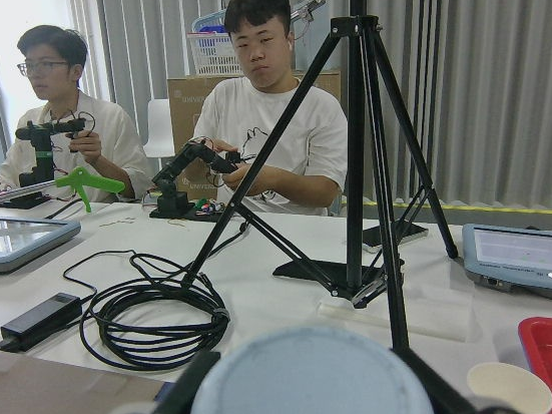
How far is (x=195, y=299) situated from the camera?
739mm

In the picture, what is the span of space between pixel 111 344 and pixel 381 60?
519 millimetres

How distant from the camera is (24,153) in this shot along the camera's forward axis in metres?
1.671

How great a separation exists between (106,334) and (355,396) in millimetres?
602

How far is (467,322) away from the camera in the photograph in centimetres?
66.7

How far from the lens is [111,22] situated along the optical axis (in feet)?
11.221

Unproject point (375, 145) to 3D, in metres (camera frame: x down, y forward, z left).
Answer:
(-0.066, 0.506, -0.107)

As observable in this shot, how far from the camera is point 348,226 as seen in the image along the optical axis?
25.84 inches

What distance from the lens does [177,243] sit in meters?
0.985

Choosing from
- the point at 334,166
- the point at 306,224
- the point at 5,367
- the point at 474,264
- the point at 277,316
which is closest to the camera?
the point at 5,367

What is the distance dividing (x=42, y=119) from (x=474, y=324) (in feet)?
5.053

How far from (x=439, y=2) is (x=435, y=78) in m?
0.459

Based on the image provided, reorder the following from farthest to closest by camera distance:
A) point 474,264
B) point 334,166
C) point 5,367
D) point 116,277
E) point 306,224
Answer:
point 334,166
point 306,224
point 116,277
point 474,264
point 5,367

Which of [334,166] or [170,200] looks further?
[334,166]

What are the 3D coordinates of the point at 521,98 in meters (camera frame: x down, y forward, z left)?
(-0.683, 2.950, -1.549)

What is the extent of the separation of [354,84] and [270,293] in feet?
1.206

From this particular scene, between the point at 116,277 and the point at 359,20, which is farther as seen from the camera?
the point at 116,277

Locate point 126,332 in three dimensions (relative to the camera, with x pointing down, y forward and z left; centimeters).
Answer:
(16.8, 62.4, 20.0)

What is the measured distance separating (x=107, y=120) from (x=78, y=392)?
4.262 ft

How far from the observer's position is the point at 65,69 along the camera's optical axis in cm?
154.8

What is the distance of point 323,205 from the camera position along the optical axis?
4.956 feet

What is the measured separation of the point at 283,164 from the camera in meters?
1.484

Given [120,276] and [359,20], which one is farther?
[120,276]
